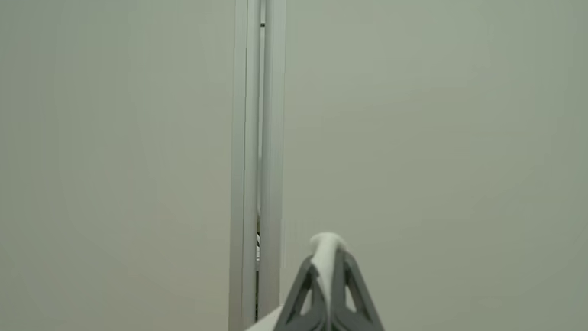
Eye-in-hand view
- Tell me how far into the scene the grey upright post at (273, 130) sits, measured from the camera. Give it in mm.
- The grey upright post at (273, 130) sits about 549 millimetres away.
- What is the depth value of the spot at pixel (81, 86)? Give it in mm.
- That's 609 millimetres.
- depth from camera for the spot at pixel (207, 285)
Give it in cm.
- I'd estimate 53.0 centimetres.
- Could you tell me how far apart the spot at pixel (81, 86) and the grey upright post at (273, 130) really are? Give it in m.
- I'd say 0.303 metres.
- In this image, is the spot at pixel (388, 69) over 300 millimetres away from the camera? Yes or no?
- yes
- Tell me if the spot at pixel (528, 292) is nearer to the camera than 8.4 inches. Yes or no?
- no
